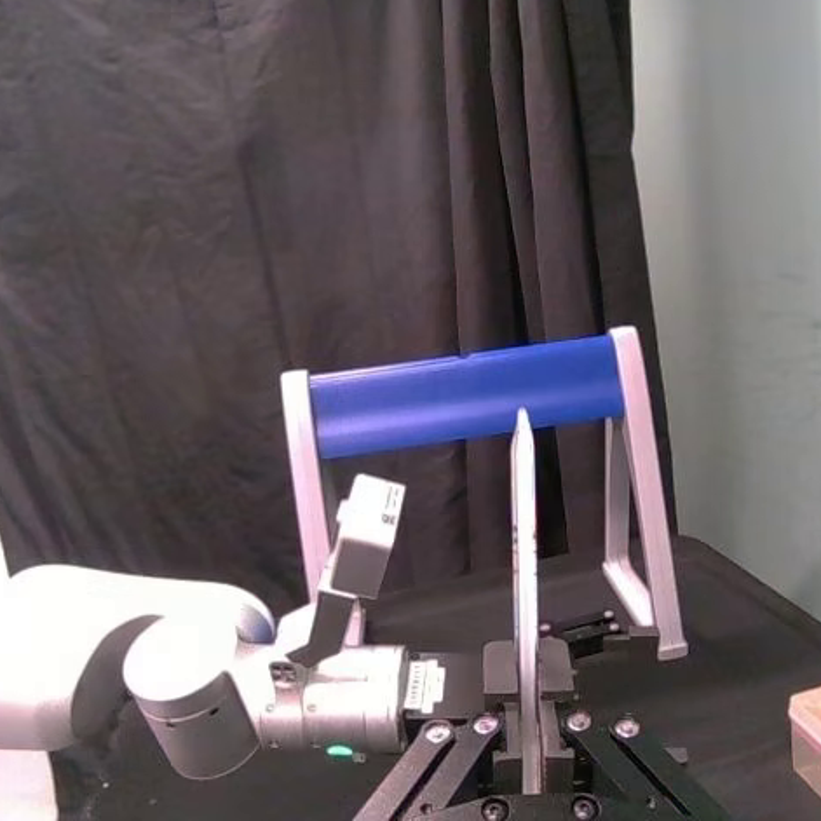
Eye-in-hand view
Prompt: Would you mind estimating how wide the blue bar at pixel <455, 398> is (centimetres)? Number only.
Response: 6.7

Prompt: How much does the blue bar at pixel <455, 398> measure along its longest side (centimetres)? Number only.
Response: 25.7

